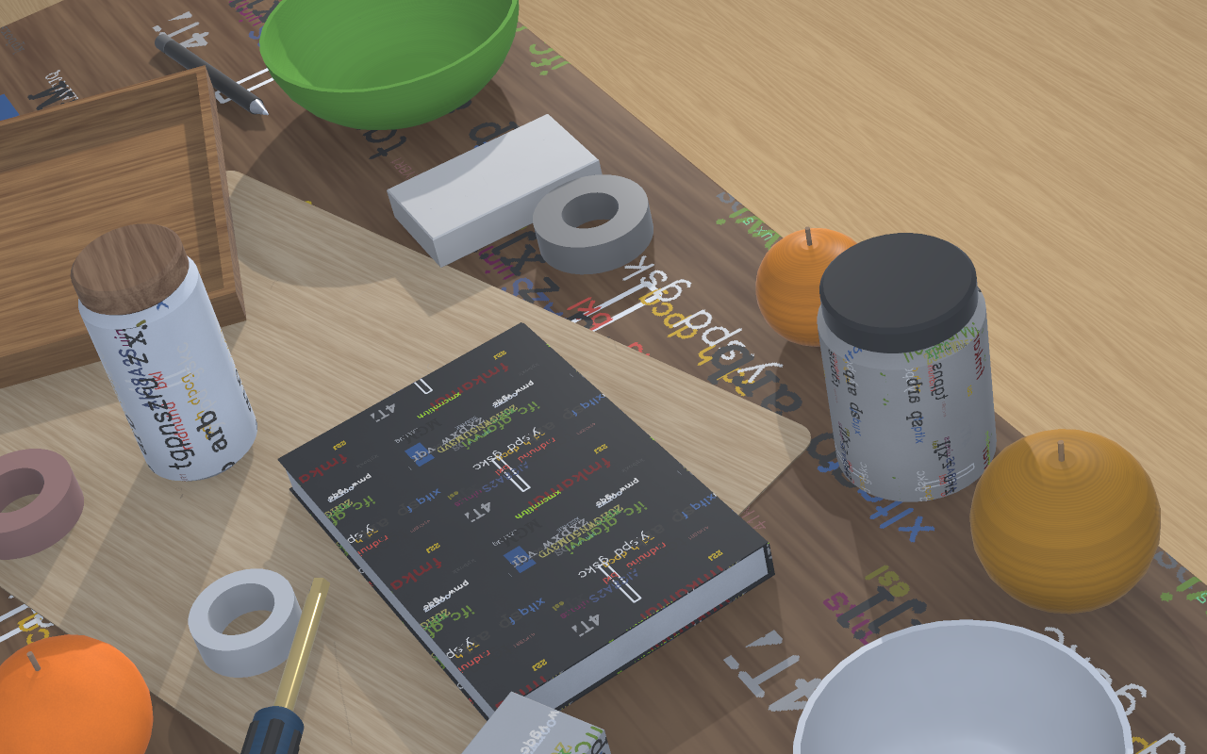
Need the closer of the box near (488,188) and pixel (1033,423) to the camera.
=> box near (488,188)
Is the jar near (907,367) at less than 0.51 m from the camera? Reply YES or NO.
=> NO
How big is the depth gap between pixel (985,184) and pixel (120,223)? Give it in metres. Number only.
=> 1.08
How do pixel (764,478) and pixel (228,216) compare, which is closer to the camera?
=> pixel (764,478)
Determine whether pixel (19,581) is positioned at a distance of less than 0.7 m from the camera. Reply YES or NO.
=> NO
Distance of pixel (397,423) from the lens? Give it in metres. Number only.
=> 1.07
